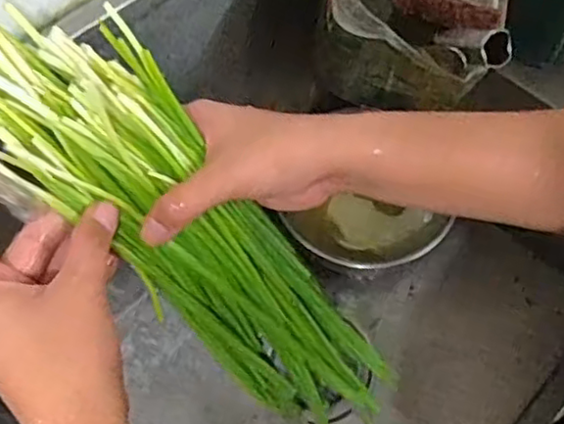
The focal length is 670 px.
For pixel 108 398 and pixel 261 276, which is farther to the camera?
pixel 261 276

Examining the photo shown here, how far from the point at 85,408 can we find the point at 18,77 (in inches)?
6.57

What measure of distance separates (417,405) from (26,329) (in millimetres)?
440

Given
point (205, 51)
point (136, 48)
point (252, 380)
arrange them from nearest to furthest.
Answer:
point (136, 48) < point (252, 380) < point (205, 51)

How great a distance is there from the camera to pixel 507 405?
648mm

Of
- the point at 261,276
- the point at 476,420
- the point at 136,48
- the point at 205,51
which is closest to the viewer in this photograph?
the point at 136,48

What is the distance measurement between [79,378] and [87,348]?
0.046 feet

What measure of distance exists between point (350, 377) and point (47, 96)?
0.880ft

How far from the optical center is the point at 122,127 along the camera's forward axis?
1.146 feet

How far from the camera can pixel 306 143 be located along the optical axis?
35.8cm

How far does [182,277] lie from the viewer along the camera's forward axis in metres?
0.39

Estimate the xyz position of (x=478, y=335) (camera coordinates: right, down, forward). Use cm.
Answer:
(19.6, 12.3, 68.0)

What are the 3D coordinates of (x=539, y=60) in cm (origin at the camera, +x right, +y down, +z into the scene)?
(22.4, -13.3, 58.8)

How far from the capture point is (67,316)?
29.8 cm

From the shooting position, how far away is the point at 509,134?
1.164 feet

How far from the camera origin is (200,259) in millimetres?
389

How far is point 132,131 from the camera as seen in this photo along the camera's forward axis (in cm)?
35.1

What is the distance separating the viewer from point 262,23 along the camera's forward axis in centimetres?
64.1

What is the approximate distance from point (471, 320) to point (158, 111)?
0.45 m

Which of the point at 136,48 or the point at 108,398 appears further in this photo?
the point at 136,48

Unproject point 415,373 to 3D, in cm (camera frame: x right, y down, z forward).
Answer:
(12.8, 15.5, 65.6)
